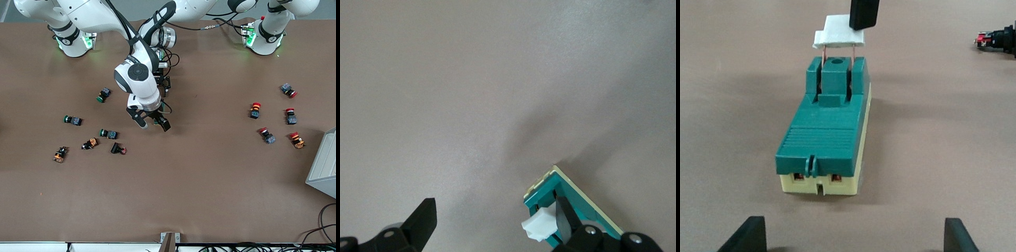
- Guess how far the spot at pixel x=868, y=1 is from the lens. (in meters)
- 0.224 m.
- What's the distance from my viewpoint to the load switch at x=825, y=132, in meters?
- 0.182 m.
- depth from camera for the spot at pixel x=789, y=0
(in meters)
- 0.634 m.
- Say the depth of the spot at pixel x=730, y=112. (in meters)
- 0.267 m.
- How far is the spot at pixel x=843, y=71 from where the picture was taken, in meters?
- 0.213 m.
